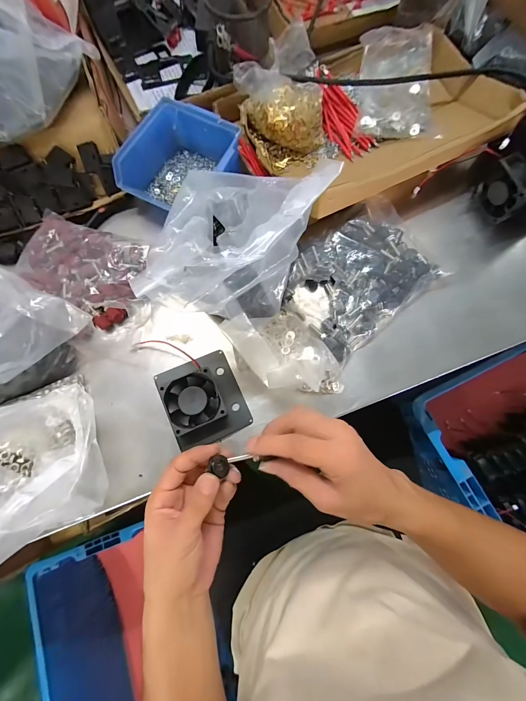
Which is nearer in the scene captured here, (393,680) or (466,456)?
(393,680)

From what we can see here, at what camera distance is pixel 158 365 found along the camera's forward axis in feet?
1.159

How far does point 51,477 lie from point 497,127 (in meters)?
0.626

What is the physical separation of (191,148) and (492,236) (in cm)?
45.4

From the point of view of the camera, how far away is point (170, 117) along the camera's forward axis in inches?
15.28

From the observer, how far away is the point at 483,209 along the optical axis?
39.7cm

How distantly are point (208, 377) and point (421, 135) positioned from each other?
1.448 feet

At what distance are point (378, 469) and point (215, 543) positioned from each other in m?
0.167

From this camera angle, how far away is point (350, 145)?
0.400 metres

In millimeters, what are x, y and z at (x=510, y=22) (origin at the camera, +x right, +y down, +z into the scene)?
(385, -510, 438)

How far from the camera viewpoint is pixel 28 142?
0.366 metres

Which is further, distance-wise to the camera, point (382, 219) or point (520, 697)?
point (382, 219)

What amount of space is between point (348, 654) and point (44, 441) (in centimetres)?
37.7

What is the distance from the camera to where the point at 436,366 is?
34.6 centimetres

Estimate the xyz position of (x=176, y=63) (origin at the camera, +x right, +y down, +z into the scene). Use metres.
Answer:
(-0.144, -0.475, 0.466)

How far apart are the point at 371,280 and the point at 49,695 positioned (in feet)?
3.828

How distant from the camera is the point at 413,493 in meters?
0.253

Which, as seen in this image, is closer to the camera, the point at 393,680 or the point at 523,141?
the point at 393,680

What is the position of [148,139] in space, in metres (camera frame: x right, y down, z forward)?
(-0.154, -0.282, 0.378)

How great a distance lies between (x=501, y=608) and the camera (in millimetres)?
285

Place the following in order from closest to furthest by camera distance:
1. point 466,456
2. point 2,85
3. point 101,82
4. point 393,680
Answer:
1. point 393,680
2. point 2,85
3. point 101,82
4. point 466,456

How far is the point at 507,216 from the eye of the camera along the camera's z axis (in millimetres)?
378

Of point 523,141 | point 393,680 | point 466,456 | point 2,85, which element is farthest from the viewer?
point 466,456
